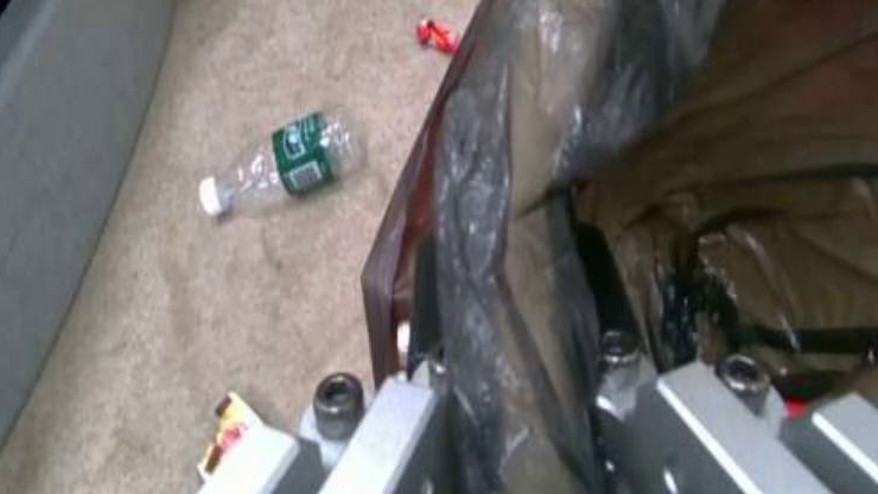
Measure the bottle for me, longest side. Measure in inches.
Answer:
Around 7.5 inches.
